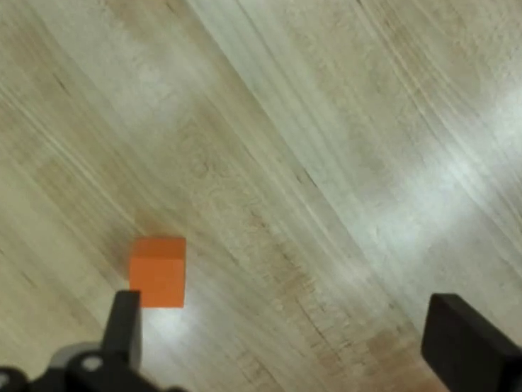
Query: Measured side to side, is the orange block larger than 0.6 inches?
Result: Yes
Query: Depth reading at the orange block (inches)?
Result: 9.3 inches
